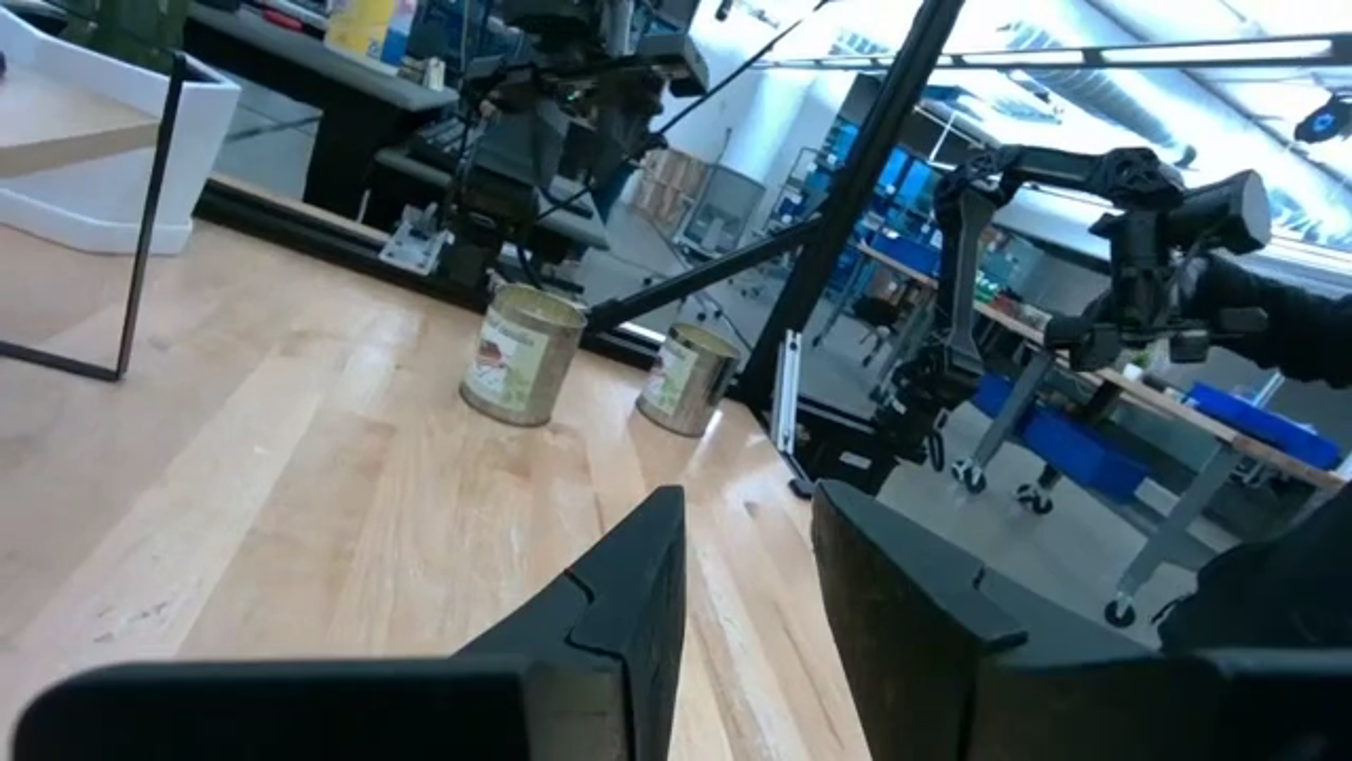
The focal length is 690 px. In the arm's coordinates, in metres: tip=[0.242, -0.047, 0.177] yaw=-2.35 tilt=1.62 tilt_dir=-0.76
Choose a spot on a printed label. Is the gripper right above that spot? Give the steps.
Printed label: at (510, 356)
Where the gripper would land: below the picture
Offset right in the picture ~ -0.096 m
Offset up in the picture ~ 0.397 m
Picture right, in the arm's axes = (cos(yaw), sin(yaw)) = (cos(-2.35), sin(-2.35)) = (-0.703, -0.711)
Picture up, in the arm's axes = (-sin(yaw), cos(yaw)) = (0.711, -0.703)
Move = offset right * picture right + offset up * picture up = -0.096 * (-0.703, -0.711) + 0.397 * (0.711, -0.703) = (0.350, -0.211) m
Target = tip + move = (0.242, -0.047) + (0.350, -0.211) = (0.592, -0.258) m
Length of the move = sqrt(0.350**2 + (-0.211)**2) = 0.409 m
Lined up (within 0.02 m)? 0.409 >= 0.02, so no
